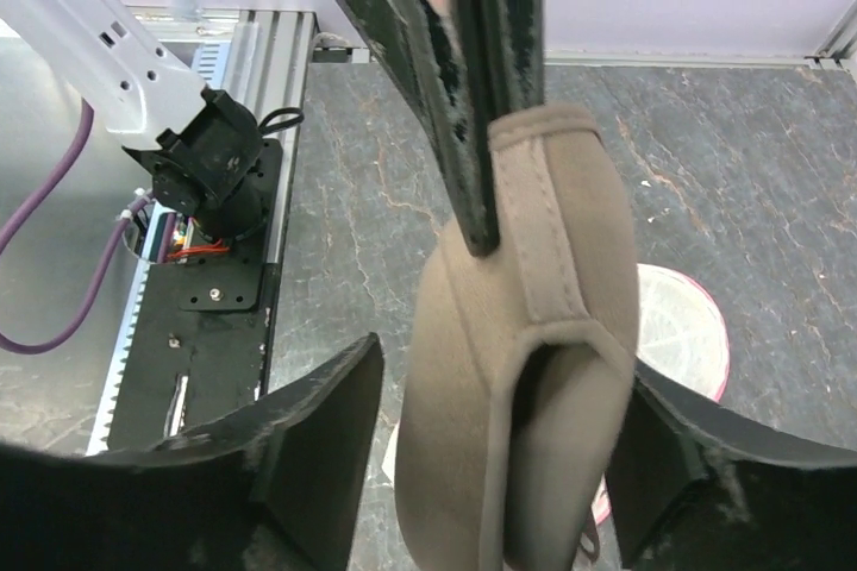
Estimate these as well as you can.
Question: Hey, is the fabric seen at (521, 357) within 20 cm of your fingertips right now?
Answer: Yep.

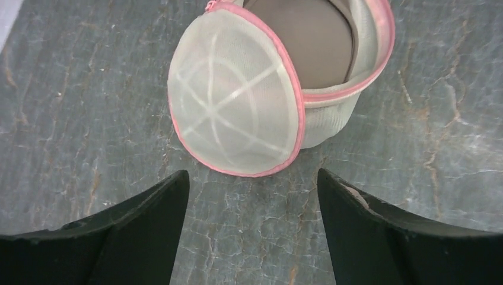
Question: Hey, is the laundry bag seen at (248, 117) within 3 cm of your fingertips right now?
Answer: Nope.

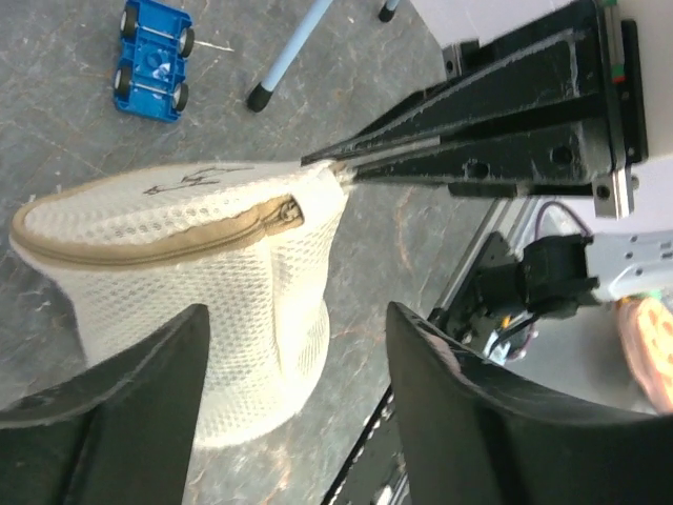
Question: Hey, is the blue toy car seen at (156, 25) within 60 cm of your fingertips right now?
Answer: Yep.

